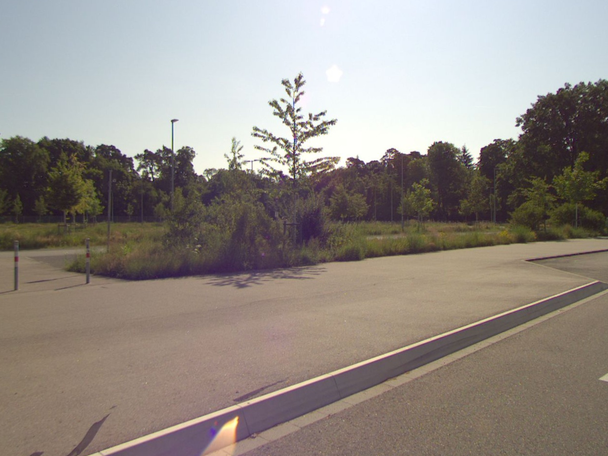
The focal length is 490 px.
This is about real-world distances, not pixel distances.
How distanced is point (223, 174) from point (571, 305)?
31518 mm

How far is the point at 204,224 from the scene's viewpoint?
16407 mm

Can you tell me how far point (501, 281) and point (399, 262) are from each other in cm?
546

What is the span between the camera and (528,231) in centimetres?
2858

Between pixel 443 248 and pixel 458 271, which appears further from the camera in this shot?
pixel 443 248

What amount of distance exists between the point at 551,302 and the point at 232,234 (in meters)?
7.70

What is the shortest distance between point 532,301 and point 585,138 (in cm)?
6607

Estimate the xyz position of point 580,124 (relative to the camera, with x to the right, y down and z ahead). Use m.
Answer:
(36.41, -13.19, 66.62)

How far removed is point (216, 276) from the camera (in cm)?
1167

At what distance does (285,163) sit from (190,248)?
19.1 ft

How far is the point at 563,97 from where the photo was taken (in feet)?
223

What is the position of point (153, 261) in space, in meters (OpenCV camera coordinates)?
(-3.67, 0.79, 11.60)

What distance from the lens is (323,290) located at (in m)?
9.06

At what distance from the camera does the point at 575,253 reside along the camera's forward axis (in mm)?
19513

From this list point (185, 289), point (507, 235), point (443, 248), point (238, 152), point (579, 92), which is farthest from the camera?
point (579, 92)

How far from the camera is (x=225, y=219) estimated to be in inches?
579

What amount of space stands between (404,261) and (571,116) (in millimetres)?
64574

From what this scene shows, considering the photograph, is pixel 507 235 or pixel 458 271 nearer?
pixel 458 271

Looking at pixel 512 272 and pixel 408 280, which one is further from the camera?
pixel 512 272

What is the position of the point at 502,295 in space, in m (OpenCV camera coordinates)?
(3.29, 1.08, 8.41)

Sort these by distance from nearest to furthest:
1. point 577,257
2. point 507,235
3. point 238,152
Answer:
point 577,257 < point 507,235 < point 238,152

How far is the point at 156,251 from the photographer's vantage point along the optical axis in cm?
1255

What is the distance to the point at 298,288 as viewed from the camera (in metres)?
9.52
